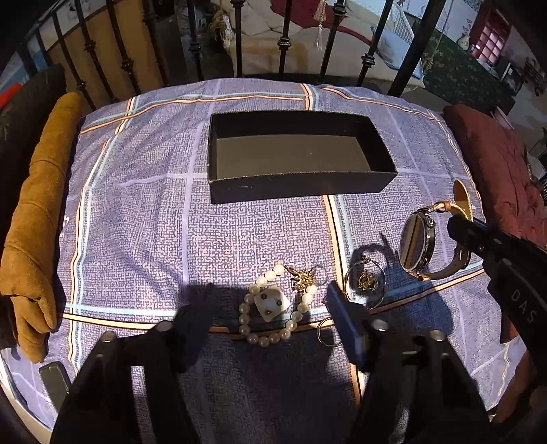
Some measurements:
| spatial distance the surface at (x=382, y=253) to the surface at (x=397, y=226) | 44 mm |
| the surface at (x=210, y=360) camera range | 149 mm |
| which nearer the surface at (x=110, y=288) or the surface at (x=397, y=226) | the surface at (x=110, y=288) |
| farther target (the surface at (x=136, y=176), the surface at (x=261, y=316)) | the surface at (x=136, y=176) |
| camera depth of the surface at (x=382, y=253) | 206 mm |
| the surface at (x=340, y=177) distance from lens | 195 mm |
